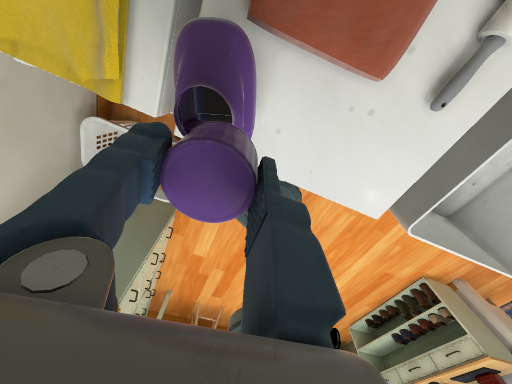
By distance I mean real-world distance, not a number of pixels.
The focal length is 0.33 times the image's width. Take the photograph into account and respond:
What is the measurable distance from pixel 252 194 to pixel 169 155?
0.164 ft

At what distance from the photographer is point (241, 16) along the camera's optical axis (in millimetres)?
321

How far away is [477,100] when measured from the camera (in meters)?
0.384

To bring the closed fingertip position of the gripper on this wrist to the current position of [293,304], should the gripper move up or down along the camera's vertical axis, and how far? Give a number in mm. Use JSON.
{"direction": "down", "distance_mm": 42}

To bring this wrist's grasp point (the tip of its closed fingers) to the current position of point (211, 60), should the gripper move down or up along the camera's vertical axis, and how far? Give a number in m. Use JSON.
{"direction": "up", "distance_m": 0.105}

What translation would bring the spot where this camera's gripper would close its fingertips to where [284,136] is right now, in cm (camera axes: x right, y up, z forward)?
(6.6, 11.2, 28.1)

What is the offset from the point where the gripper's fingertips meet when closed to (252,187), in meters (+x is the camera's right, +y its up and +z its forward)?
(-0.001, -0.011, -0.035)

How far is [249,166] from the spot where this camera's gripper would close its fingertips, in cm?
4.2

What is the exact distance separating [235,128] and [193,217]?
0.214ft

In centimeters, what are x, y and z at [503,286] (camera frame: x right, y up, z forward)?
(279.3, -106.6, 211.5)

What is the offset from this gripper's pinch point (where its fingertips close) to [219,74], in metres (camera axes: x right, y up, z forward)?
(-0.032, 0.092, 0.026)

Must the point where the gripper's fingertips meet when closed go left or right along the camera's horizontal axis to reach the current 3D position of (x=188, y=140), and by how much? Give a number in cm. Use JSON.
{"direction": "left", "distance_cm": 3.3}

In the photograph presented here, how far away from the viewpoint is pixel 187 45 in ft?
0.567

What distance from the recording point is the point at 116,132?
1263 millimetres

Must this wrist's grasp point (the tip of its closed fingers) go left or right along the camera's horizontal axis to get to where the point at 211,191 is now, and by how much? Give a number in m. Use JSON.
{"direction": "left", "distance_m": 0.025}

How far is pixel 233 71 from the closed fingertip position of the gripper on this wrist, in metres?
0.104

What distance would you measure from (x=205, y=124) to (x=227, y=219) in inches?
2.50

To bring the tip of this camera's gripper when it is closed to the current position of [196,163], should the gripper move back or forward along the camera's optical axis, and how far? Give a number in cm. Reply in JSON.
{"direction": "back", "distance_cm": 4.2}

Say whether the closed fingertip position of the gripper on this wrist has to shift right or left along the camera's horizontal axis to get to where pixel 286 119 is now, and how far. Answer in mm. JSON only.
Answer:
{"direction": "right", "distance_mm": 67}

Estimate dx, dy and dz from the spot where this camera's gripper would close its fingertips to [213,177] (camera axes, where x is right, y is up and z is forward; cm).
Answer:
(-2.3, -0.6, -3.8)
